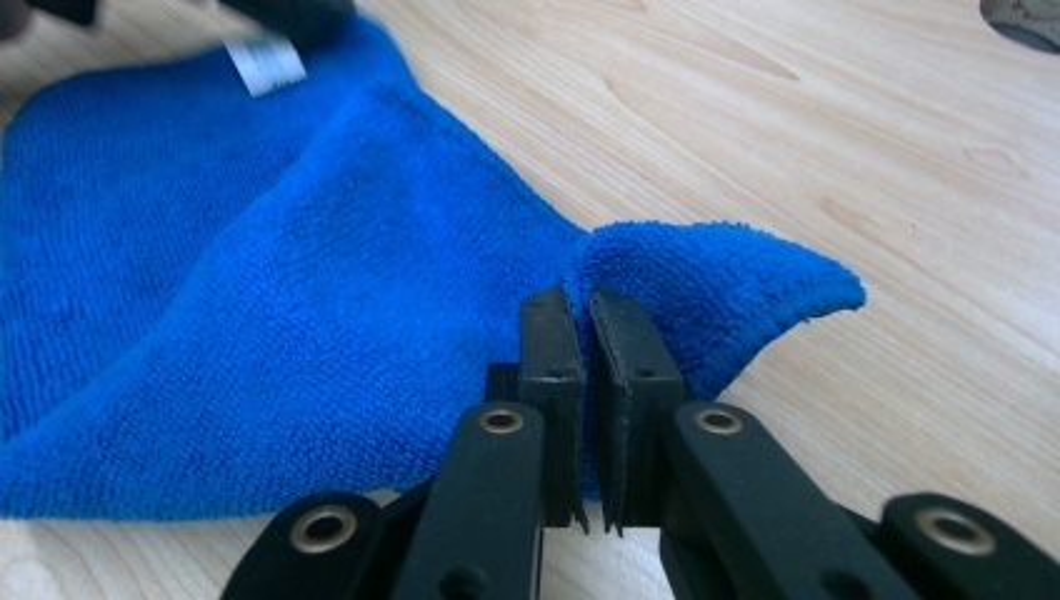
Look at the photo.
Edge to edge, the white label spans 2 cm.
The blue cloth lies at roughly 15 cm from the camera.
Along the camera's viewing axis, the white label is 20 cm out.
